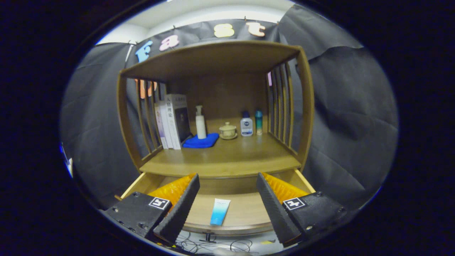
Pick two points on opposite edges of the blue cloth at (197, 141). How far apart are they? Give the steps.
True size ≈ 15.1 cm
Opposite edges: (184, 143), (216, 139)
Size in the image = sqrt((216 - 184)^2 + (143 - 139)^2) = 32 px
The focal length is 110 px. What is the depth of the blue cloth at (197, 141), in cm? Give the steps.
Depth = focal length * true size / size in the image = 110 * 15.1 / 32 = 51.9 cm
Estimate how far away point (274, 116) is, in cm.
48.6
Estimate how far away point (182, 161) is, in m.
0.36
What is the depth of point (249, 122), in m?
0.57
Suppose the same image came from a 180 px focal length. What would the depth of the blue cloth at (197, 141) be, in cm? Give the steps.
Depth = focal length * true size / size in the image = 180 * 15.1 / 32 = 84.9 cm
